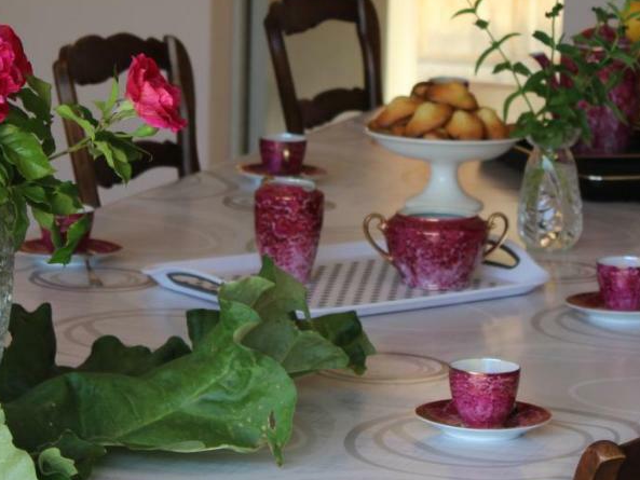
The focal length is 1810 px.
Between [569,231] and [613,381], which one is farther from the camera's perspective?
[569,231]

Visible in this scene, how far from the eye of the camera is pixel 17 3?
480cm

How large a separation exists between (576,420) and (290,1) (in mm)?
2059

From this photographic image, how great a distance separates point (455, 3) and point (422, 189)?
4999 millimetres

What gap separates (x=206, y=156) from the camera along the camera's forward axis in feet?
15.4

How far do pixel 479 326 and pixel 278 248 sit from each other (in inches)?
10.1

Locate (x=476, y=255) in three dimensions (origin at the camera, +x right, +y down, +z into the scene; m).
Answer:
(0.17, 0.02, 1.99)

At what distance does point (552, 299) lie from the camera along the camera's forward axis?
1.99m

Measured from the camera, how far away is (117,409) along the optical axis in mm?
1366

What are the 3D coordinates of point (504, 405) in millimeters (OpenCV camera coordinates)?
(149, 133, 1476)

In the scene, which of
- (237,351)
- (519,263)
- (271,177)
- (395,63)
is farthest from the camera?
(395,63)

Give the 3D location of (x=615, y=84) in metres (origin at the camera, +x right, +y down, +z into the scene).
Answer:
(0.37, -0.20, 2.30)

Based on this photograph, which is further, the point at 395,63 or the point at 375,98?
the point at 395,63

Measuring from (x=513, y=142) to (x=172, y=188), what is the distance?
22.9 inches

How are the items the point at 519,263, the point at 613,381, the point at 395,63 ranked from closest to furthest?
the point at 613,381, the point at 519,263, the point at 395,63

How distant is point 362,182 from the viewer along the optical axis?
271 cm

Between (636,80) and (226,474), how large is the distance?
1.64m

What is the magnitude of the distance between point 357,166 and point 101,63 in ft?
1.55

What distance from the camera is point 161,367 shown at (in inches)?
55.3

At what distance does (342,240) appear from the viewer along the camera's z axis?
229 cm

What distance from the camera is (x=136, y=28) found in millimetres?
4698

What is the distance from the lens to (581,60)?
90.7 inches

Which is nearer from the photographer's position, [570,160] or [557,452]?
[557,452]
